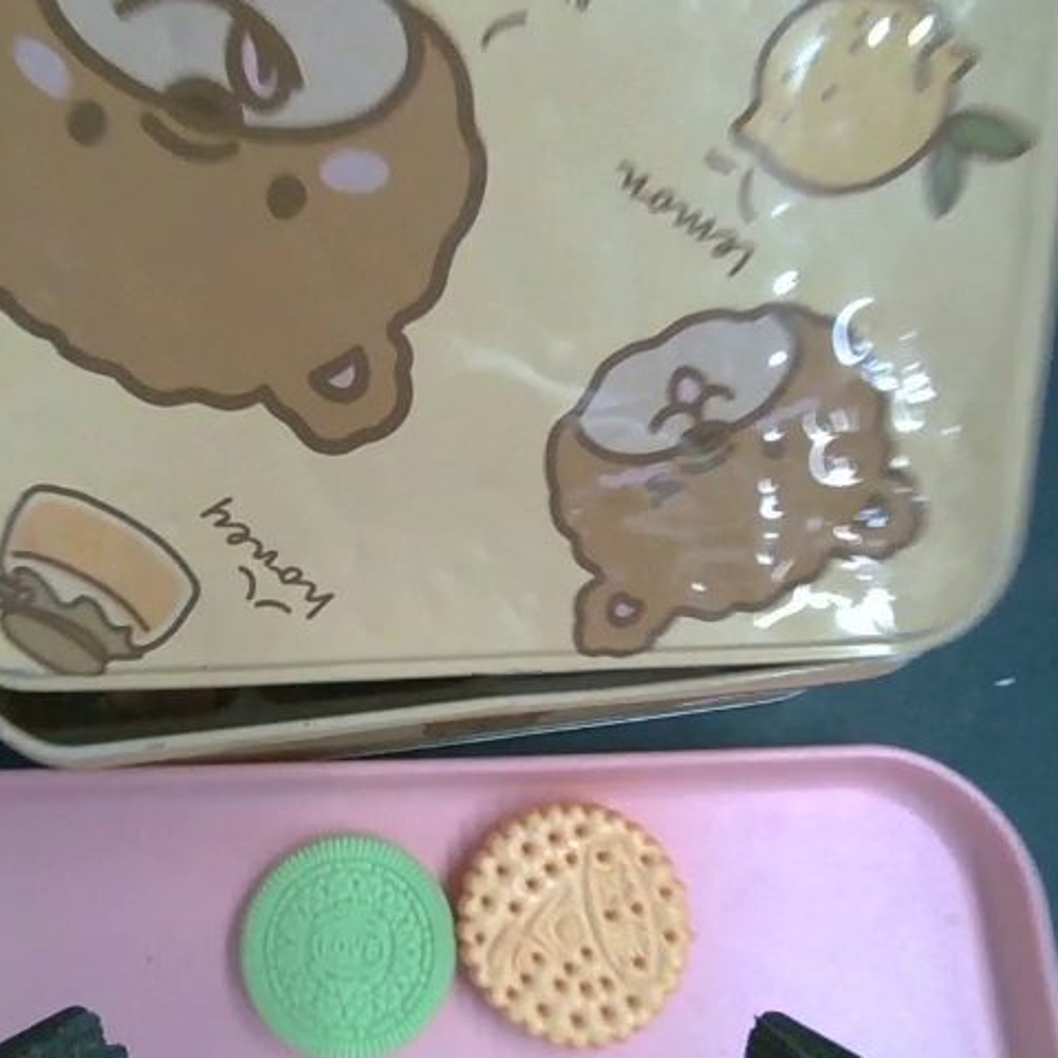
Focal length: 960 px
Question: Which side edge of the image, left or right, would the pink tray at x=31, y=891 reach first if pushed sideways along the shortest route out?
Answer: left

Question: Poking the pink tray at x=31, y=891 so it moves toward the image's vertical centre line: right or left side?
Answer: left

